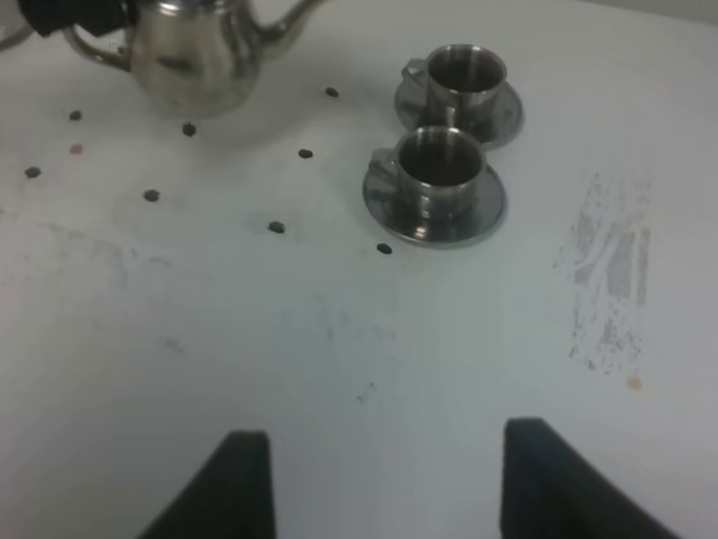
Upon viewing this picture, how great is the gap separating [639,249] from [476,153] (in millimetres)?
123

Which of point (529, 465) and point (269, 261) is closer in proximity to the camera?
point (529, 465)

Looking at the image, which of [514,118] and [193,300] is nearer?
[193,300]

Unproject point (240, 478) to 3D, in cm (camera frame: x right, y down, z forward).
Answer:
(-1.5, 2.7, 9.9)

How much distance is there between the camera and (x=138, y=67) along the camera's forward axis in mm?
440

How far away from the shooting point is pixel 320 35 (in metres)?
0.65

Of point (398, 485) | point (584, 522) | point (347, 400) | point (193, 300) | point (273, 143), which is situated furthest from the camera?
point (273, 143)

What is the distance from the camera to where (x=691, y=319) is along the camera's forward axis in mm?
465

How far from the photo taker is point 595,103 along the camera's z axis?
1.970ft

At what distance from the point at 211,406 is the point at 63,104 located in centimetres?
28.9

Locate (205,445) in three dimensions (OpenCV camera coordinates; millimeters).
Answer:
(-80, 91, 398)

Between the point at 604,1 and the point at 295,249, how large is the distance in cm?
42.4

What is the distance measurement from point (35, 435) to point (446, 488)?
0.699ft

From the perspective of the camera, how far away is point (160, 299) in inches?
18.06

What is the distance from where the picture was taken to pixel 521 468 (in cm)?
10.4

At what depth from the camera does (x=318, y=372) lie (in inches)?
16.89

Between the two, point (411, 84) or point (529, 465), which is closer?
point (529, 465)

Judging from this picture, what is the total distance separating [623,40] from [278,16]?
296 mm

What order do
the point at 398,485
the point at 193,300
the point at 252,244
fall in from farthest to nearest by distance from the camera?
the point at 252,244 → the point at 193,300 → the point at 398,485

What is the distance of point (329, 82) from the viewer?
23.85 inches

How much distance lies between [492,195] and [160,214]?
223 mm

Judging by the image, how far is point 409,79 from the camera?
58.2cm

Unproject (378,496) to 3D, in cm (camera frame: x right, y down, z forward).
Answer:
(1.0, 11.3, 38.3)
